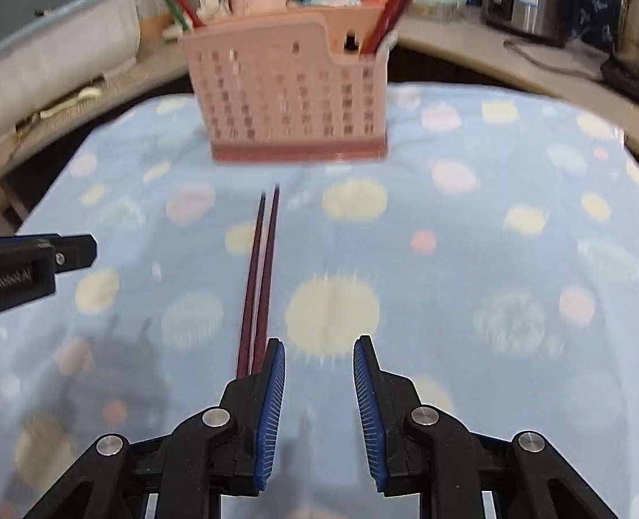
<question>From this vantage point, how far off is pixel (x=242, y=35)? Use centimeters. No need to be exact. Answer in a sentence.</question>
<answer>The distance between the camera and pixel (x=242, y=35) comes out to 25 cm.</answer>
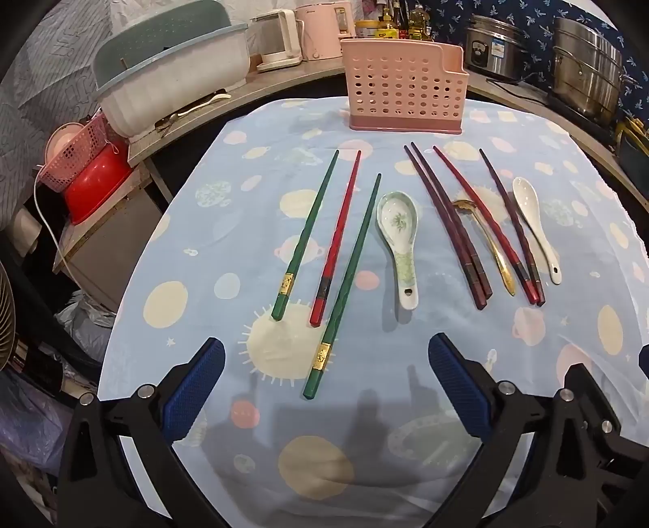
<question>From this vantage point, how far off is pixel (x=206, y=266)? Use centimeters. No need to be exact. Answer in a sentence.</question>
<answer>The distance between the camera and pixel (x=206, y=266) comes out to 23 cm.</answer>
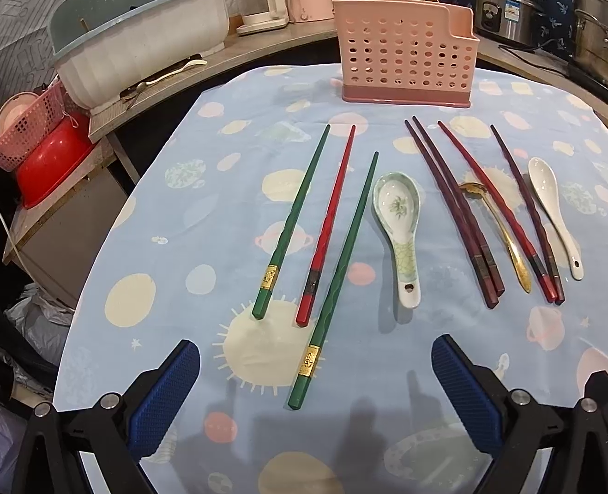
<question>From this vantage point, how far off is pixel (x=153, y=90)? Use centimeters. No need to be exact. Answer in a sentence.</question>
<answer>The distance between the camera and pixel (x=153, y=90) comes out to 41 cm.</answer>
